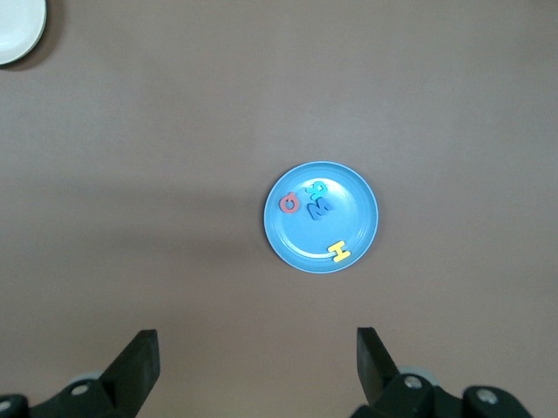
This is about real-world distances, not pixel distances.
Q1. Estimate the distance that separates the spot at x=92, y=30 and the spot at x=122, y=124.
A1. 16.0 cm

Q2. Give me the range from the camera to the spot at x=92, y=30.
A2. 56.5 cm

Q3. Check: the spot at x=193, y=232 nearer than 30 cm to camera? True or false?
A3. False

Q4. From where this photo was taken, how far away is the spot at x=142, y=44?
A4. 56.7 cm

